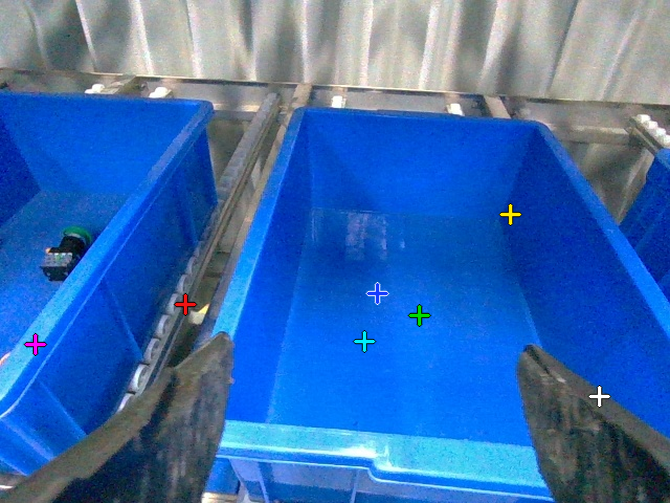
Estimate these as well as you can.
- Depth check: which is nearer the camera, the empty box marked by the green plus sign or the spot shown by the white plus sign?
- The spot shown by the white plus sign.
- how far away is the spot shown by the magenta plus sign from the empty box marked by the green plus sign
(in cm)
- Approximately 41.0 cm.
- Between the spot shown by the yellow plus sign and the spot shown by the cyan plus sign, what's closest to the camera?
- The spot shown by the cyan plus sign.
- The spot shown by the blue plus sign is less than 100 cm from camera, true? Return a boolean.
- True
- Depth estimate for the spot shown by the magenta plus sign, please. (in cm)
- Approximately 29.2 cm.
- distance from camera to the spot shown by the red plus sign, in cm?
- Approximately 53.2 cm.
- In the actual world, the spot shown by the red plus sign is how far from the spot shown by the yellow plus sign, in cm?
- Approximately 50.0 cm.
